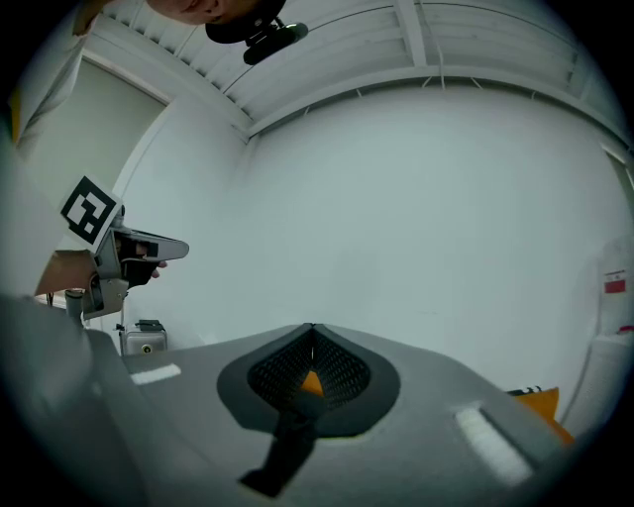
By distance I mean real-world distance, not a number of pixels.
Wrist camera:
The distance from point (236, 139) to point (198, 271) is 1.54 metres.
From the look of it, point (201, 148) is 1.07 metres from the camera.
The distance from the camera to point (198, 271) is 1.15 metres.
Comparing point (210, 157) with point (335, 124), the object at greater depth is point (210, 157).
